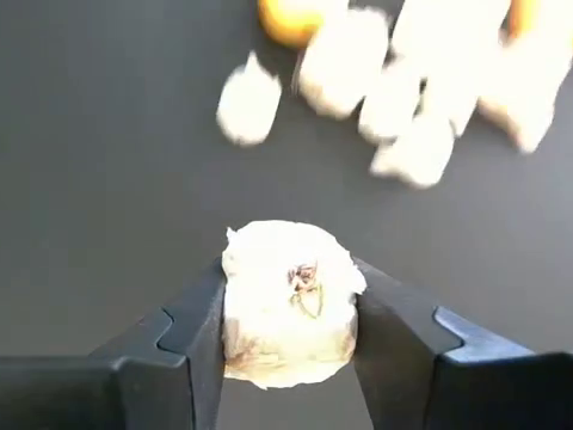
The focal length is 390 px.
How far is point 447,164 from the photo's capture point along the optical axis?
26.5 cm

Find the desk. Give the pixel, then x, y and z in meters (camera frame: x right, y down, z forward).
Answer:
(57,215), at (-0.133, 0.000, 0.217)

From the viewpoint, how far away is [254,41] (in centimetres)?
24.1

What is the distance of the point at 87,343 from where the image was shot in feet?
0.72

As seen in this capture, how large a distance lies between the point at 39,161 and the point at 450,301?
0.27m

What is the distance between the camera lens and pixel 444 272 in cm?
26.4

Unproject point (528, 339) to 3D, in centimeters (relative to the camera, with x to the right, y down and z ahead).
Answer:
(16.4, 8.5, 27.5)

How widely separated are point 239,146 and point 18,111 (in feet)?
0.42

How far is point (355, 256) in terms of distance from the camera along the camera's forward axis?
25.2 centimetres

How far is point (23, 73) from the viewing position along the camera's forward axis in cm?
21.5

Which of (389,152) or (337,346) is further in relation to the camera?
(389,152)

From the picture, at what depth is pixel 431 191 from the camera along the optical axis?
26.2 centimetres

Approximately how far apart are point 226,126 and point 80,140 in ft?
0.28

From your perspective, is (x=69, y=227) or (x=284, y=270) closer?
(x=284, y=270)

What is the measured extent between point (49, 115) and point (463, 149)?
0.26m

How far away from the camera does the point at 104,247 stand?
0.22 metres

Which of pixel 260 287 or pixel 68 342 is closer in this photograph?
pixel 260 287

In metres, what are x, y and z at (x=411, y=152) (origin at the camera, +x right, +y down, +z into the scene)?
(0.074, -0.037, 0.237)
